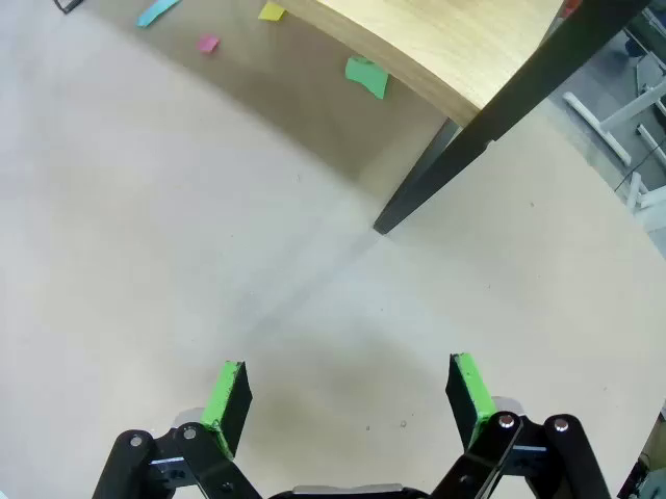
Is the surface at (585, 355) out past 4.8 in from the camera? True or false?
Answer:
true
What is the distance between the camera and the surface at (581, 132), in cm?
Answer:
It's 129.0 cm away.
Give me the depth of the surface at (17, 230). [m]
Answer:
It's roughly 0.228 m from the lens.
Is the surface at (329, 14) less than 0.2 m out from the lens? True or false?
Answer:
true
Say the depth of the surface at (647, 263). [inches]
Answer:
12.0 in, roughly.
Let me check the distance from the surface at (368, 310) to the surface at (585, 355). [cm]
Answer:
They're about 21.0 cm apart.
